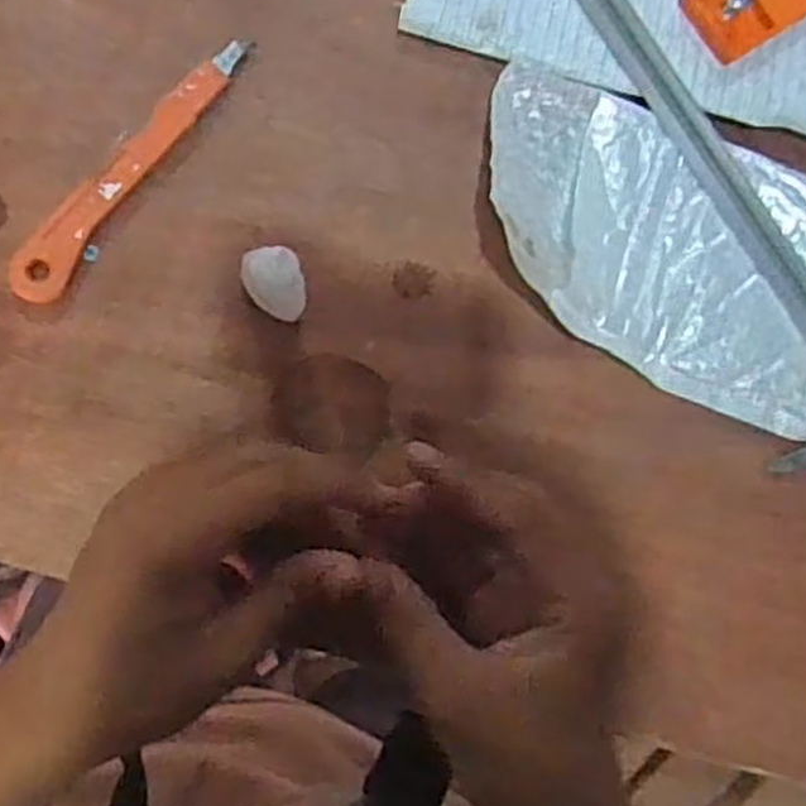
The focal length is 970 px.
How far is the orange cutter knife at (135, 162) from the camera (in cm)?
41.3
